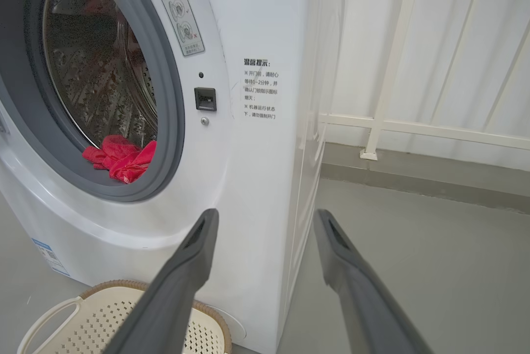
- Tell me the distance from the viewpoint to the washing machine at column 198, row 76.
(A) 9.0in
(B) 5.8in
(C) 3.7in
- A
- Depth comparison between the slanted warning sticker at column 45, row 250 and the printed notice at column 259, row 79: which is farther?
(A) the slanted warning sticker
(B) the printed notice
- A
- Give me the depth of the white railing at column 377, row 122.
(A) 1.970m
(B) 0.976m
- B
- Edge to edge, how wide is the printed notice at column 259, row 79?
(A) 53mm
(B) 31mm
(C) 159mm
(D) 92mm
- B
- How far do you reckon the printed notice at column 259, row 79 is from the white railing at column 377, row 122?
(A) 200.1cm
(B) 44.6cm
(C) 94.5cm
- C
